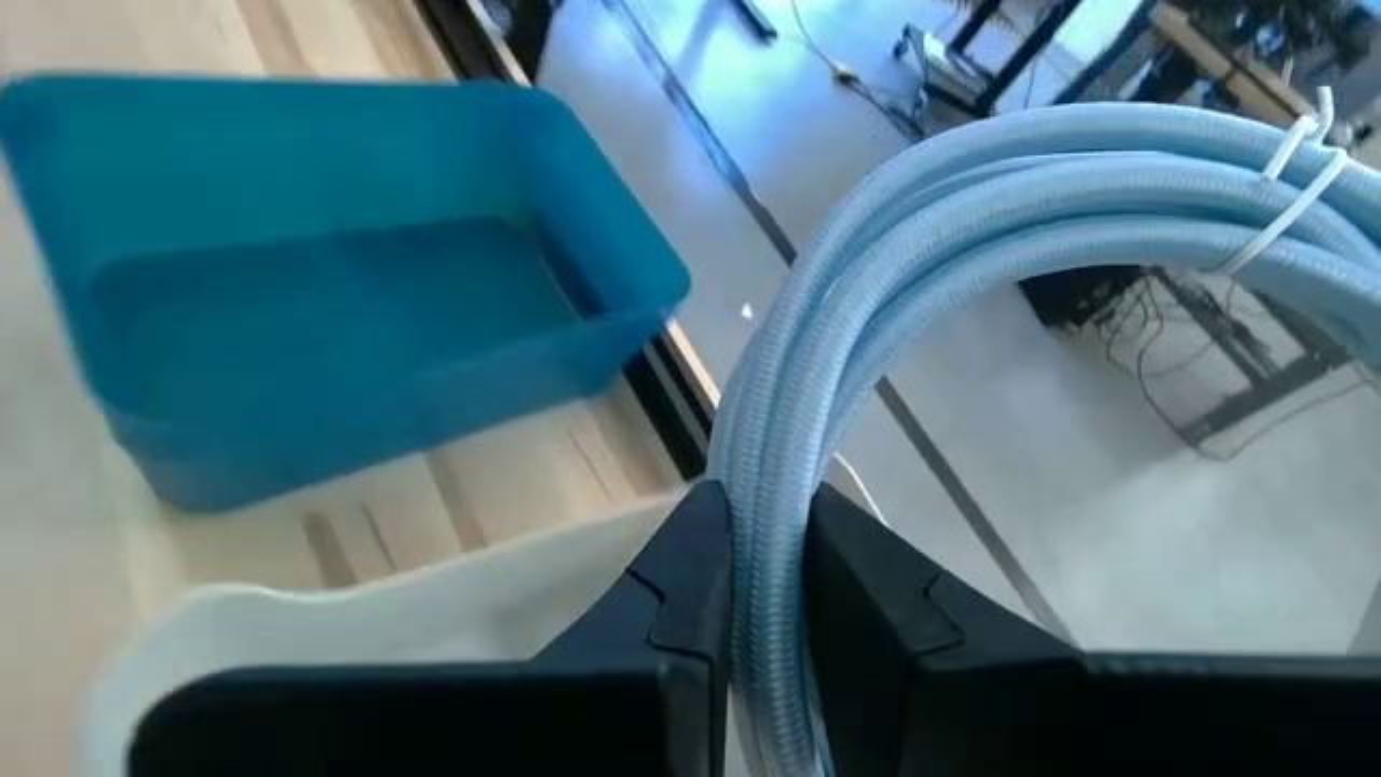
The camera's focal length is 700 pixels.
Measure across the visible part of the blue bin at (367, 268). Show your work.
True span: about 18.8 cm
Edges: (65, 313), (597, 149)
Apparent span = sqrt((597 - 65)^2 + (313 - 149)^2) = 557 px
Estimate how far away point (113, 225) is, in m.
0.235
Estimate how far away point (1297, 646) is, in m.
1.970
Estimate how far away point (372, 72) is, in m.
0.361
